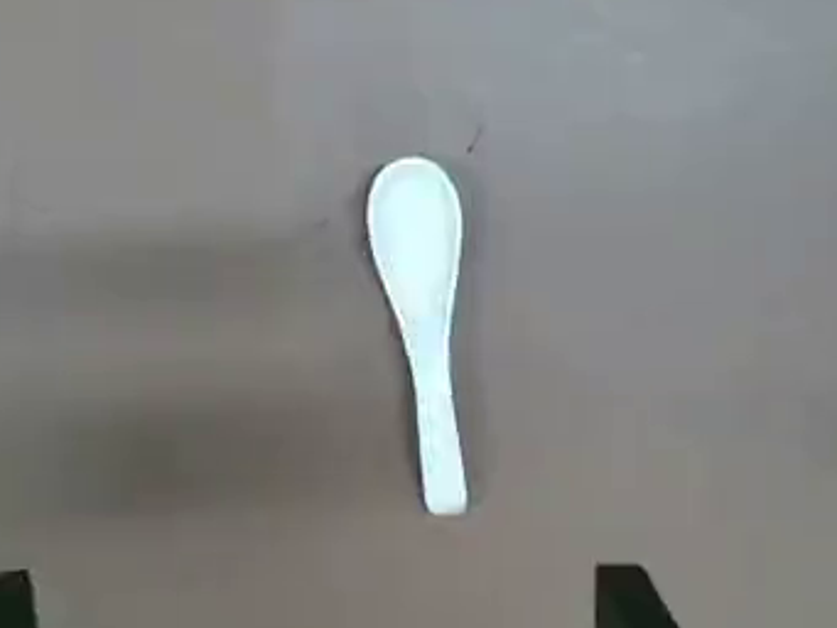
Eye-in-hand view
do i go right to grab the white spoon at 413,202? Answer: Yep
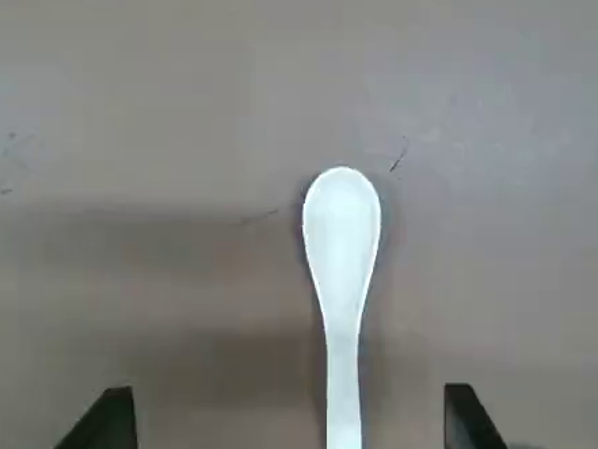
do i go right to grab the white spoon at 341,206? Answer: Yep
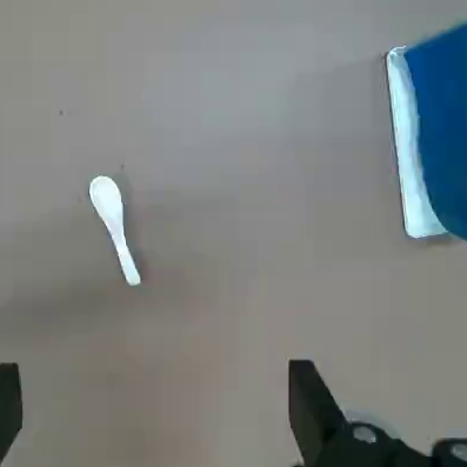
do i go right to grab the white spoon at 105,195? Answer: Nope
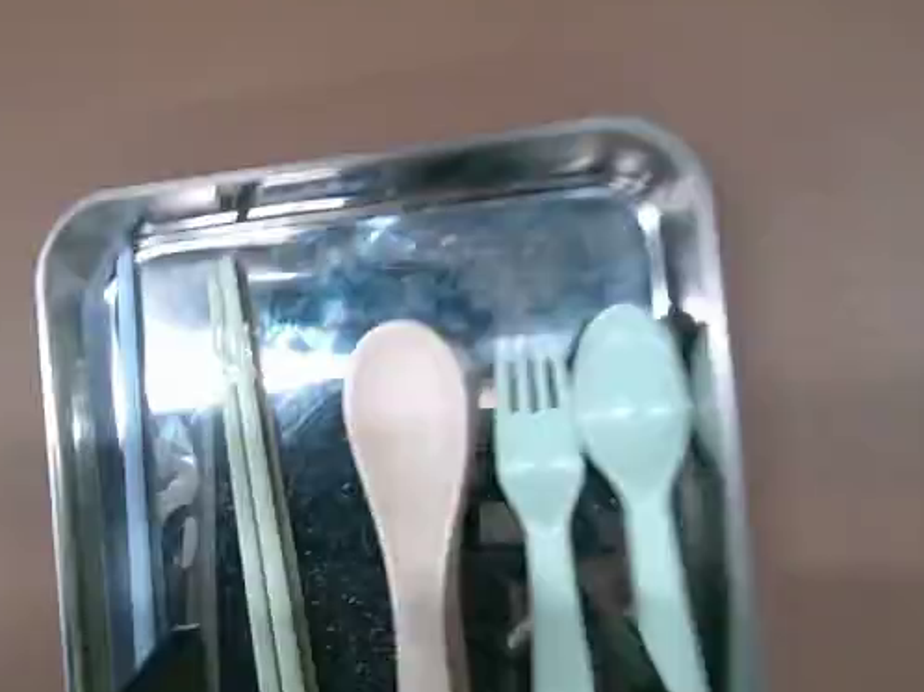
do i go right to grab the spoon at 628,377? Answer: Yep
